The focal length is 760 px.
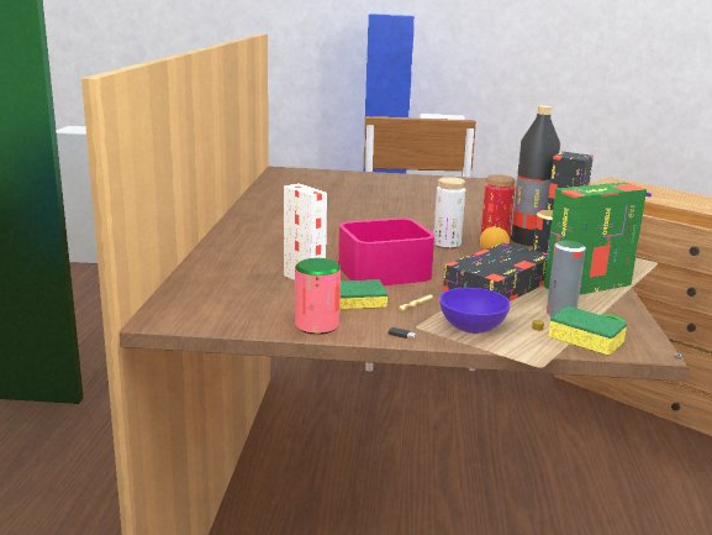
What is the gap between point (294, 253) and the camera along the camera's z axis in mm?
1454

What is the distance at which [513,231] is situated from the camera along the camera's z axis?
1742mm

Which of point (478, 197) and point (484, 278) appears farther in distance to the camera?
point (478, 197)

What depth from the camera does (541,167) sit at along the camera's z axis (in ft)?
5.439

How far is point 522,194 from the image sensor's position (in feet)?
5.566

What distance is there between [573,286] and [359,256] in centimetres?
39.7

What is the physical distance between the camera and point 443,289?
4.733 feet

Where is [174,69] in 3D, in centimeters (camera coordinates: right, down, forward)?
(-34.0, -37.1, 143.6)

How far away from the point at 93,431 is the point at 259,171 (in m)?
0.936

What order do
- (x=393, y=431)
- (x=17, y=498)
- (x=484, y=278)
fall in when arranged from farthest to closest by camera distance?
(x=393, y=431) → (x=17, y=498) → (x=484, y=278)

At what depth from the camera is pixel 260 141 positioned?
7.435 ft

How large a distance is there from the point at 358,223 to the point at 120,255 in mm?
503

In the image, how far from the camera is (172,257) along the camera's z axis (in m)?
1.489

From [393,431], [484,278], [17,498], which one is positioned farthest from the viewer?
[393,431]

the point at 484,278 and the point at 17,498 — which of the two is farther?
the point at 17,498

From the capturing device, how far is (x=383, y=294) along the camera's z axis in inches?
53.12

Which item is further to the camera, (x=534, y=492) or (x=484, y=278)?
(x=534, y=492)

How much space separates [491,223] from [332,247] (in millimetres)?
364

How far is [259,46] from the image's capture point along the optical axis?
2.170m

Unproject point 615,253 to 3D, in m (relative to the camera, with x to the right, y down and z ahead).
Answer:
(0.503, -0.026, 1.450)

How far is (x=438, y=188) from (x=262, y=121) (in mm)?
811

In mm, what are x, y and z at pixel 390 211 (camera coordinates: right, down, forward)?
(89, -143, 1950)

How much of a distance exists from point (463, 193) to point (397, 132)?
1.249 metres
